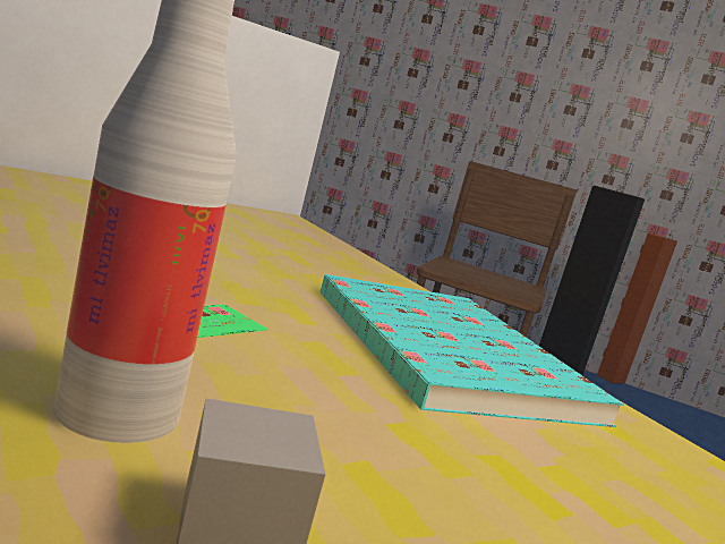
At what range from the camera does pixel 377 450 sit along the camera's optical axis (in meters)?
0.36

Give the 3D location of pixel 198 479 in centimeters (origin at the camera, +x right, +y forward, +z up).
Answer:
(-5.7, 22.7, -7.2)

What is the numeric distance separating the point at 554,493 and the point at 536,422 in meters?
0.10

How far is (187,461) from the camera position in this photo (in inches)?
11.90

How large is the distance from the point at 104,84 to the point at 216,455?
799 mm

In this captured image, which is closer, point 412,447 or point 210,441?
point 210,441

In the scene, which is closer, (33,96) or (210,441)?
(210,441)

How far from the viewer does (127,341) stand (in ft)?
0.95

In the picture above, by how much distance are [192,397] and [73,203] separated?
0.47 m

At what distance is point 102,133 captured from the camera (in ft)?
0.93

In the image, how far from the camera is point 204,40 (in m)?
0.28

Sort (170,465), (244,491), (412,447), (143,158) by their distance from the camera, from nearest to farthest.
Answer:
(244,491), (143,158), (170,465), (412,447)

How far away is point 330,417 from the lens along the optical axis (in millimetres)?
385

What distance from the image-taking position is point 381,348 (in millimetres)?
502

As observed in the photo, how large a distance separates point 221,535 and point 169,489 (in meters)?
0.06

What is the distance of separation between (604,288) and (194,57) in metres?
2.09

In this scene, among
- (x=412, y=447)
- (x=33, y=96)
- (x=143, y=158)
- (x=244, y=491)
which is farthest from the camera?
(x=33, y=96)

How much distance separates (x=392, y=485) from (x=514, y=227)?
2.29 meters

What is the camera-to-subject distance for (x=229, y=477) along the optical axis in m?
0.23

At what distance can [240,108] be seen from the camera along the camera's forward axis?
100.1 cm

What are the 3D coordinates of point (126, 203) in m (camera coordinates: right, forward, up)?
(-0.100, 0.277, 0.029)

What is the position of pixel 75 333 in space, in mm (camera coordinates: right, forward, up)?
(-130, 297, -28)

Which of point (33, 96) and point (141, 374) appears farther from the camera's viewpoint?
point (33, 96)
